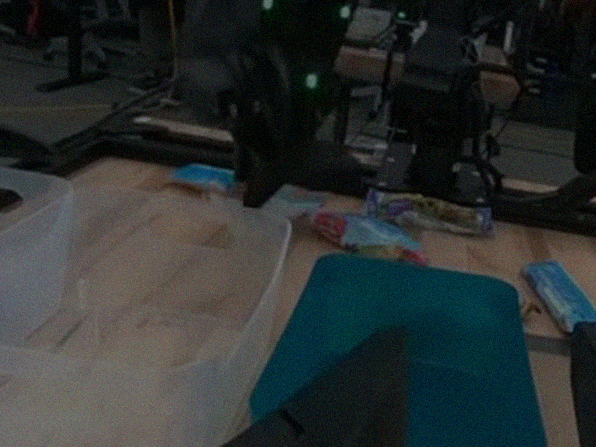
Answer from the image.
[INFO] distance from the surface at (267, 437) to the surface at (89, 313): 436 mm
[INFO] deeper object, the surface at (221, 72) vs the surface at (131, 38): The surface at (131, 38)
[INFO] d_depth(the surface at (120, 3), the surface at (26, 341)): 3472 mm
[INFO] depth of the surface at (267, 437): 70 mm
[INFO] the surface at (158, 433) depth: 331 mm
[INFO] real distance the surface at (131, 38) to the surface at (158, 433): 3924 mm
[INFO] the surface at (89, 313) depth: 483 mm
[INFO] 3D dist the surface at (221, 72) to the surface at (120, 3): 3710 mm
